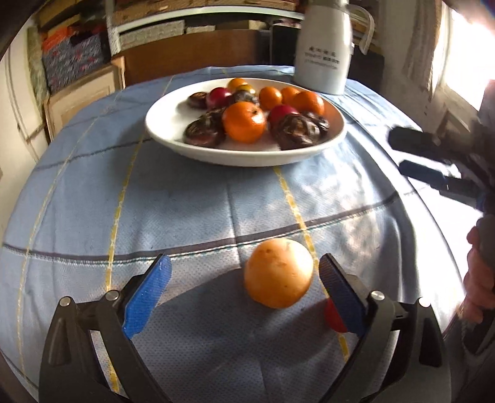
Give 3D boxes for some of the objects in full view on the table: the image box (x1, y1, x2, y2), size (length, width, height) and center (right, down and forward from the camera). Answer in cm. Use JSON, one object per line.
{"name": "yellow-orange round fruit", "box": [244, 238, 313, 309], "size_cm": [3.7, 3.7, 3.1], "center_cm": [1.8, 4.5, 10.7]}

